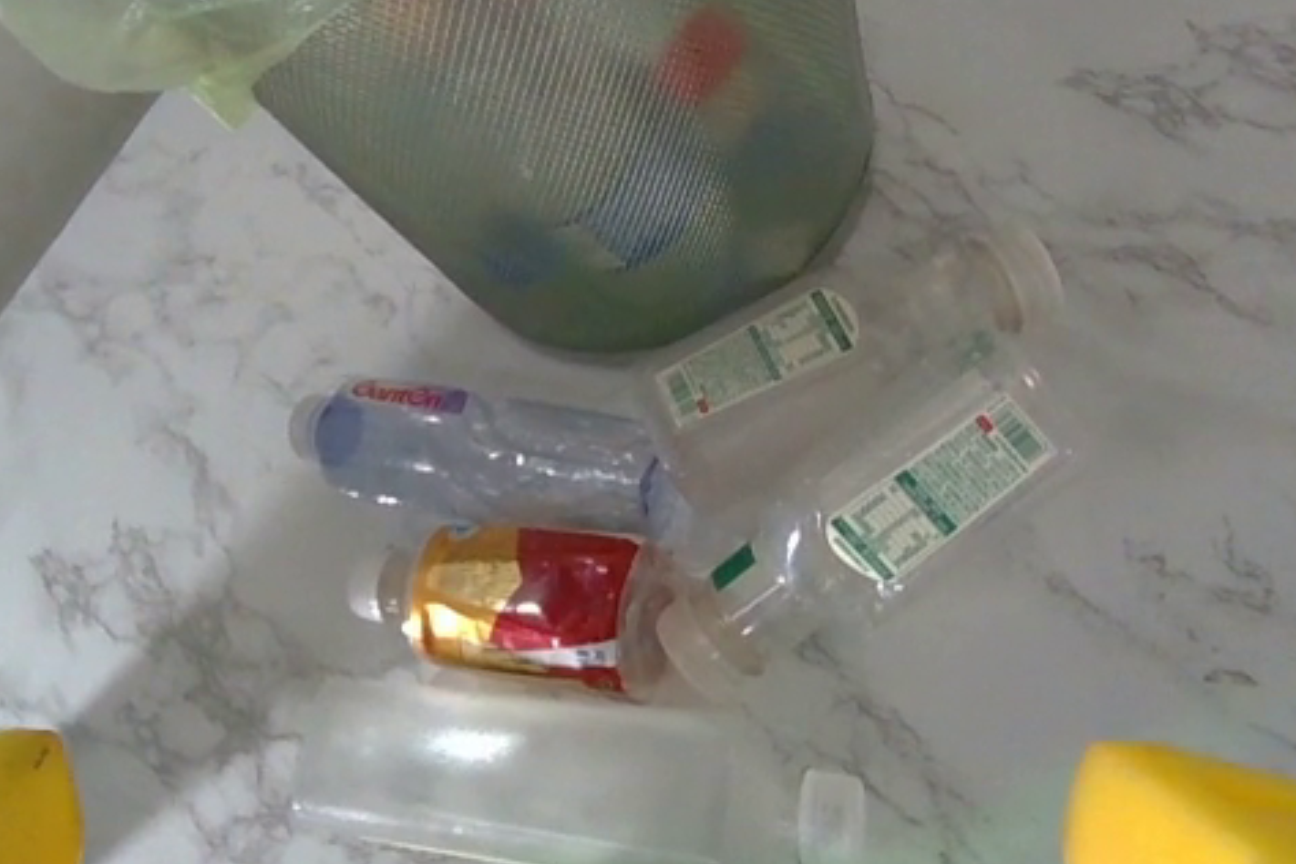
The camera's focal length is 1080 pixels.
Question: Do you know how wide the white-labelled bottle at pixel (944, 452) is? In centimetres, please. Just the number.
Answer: 5.8

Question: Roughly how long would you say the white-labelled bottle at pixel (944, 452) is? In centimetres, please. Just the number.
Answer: 15.9

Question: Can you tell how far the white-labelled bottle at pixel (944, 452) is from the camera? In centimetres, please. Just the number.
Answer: 34.6

